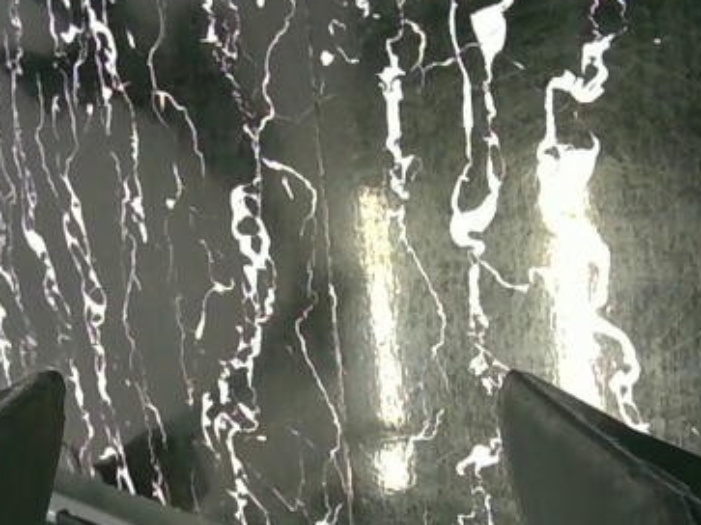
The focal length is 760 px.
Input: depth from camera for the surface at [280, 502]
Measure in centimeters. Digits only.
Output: 41.2
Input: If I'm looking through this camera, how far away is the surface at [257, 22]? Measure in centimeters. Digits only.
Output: 36.5
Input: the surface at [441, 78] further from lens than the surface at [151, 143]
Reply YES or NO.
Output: NO
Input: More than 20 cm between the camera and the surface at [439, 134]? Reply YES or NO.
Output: YES
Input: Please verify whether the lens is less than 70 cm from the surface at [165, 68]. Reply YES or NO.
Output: YES
